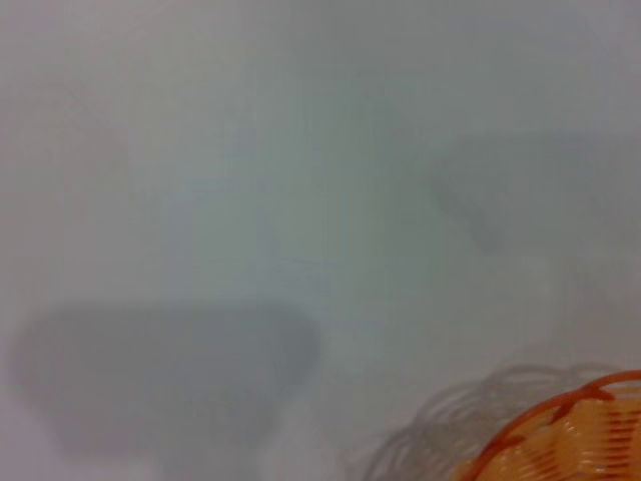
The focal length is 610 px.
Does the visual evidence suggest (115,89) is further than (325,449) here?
Yes

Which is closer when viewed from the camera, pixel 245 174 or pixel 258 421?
pixel 258 421

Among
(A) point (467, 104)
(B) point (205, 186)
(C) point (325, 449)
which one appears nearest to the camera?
(C) point (325, 449)

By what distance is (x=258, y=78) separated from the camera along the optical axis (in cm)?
27.4

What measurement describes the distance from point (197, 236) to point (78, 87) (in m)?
0.084

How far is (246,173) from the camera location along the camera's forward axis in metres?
0.254

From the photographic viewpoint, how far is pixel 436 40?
29.9cm

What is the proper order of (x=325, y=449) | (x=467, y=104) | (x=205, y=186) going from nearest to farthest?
1. (x=325, y=449)
2. (x=205, y=186)
3. (x=467, y=104)

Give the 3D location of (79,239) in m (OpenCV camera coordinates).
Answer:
(-0.088, -0.001, 0.231)

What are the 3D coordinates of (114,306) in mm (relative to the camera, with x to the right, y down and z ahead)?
(-73, 23, 223)

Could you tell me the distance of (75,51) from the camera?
0.865 feet

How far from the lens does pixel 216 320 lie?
0.746 ft

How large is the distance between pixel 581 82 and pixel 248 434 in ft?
0.752

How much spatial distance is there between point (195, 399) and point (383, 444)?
69mm

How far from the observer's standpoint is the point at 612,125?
29.4 centimetres

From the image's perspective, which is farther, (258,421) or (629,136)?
(629,136)

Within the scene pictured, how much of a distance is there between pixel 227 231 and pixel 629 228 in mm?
176

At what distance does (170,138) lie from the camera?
25.4 centimetres

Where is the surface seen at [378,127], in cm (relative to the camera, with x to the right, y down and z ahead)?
(2.9, -5.2, 27.3)

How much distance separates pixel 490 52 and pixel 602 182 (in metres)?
0.082

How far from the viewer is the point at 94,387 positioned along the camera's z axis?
21.2 centimetres

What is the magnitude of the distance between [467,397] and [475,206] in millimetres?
82

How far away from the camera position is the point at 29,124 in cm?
24.7
